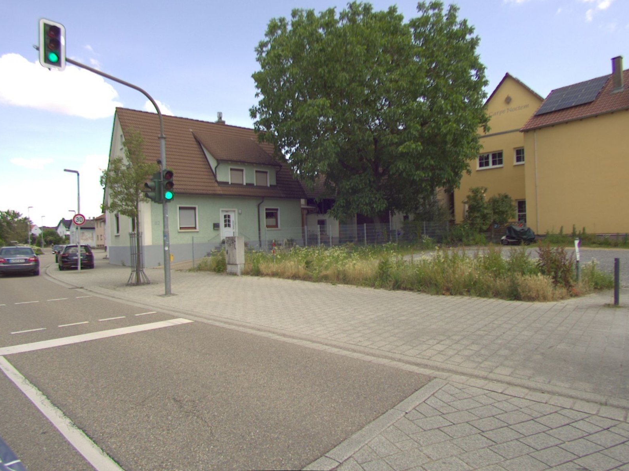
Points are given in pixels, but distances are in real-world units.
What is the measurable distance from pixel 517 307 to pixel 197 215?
63.1 ft

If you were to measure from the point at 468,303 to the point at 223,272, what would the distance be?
10.7 metres

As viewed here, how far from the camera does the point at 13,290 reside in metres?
12.3

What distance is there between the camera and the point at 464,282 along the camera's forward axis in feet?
31.6

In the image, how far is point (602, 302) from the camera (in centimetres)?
811

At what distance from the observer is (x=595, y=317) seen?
6.93m

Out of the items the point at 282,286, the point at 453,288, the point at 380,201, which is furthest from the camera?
the point at 380,201

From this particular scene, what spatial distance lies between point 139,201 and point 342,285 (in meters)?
7.74

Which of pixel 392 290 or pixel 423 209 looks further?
pixel 423 209

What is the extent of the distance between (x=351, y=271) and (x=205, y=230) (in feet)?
46.1

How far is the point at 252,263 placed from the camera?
15689 mm

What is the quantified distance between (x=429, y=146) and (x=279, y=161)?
11.9 m

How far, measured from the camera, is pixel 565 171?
22706 mm

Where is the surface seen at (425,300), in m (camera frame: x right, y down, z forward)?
(2.46, 1.41, 8.92)

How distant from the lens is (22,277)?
1758cm

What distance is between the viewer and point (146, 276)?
52.6 feet

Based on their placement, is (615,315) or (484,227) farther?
(484,227)

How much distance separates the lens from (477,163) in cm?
3171

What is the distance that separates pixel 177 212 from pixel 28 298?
41.4 feet

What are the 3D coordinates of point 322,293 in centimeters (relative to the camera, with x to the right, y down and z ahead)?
(19, 147, 1033)

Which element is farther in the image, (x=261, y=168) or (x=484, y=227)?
(x=261, y=168)

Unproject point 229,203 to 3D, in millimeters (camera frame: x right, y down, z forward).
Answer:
(-5457, -1974, 24898)

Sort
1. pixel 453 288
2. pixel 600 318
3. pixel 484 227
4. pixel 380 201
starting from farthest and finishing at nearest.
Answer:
1. pixel 484 227
2. pixel 380 201
3. pixel 453 288
4. pixel 600 318
